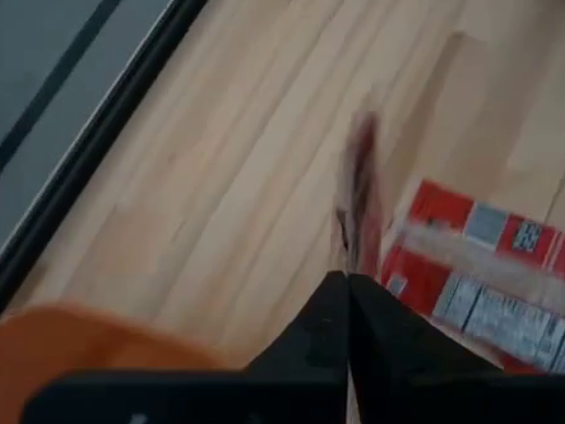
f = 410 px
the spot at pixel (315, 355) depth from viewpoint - 0.063 m
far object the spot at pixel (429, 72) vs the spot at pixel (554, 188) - The spot at pixel (429, 72)
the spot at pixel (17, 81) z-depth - 1.613 m
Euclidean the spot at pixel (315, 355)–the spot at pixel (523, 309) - 0.315 m
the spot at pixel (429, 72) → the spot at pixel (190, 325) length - 0.316 m
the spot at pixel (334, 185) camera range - 0.369 m
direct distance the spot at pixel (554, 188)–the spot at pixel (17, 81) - 1.824 m
